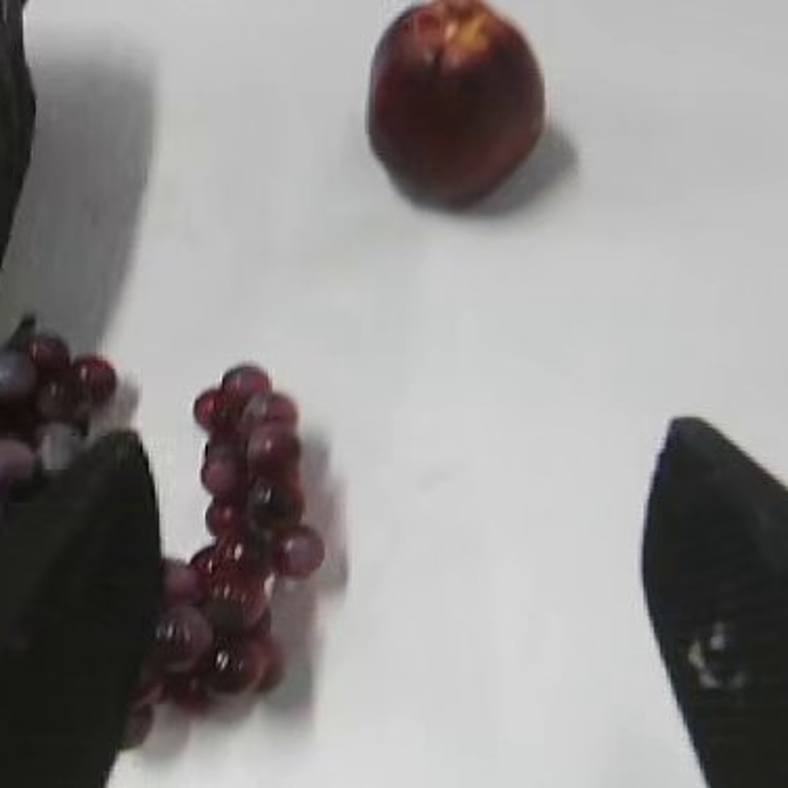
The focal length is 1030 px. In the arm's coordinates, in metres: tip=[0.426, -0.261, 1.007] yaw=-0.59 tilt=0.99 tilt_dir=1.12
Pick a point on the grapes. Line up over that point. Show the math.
Grapes: at (3, 466)
Spot straight below the gripper: (547, 758)
Gap right in the picture ~ -0.152 m
Gap up in the picture ~ 0.080 m
Picture right, in the arm's axes = (cos(yaw), sin(yaw)) = (cos(-0.59), sin(-0.59)) = (0.831, -0.556)
Picture up, in the arm's axes = (-sin(yaw), cos(yaw)) = (0.556, 0.831)
Move = gap right * picture right + gap up * picture up = -0.152 * (0.831, -0.556) + 0.080 * (0.556, 0.831) = (-0.082, 0.151) m
Goal = tip + move = (0.426, -0.261) + (-0.082, 0.151) = (0.344, -0.110) m
Length of the move = sqrt((-0.082)**2 + 0.151**2) = 0.172 m
Lined up before moving (within 0.02 m)? 0.172 >= 0.02, so no
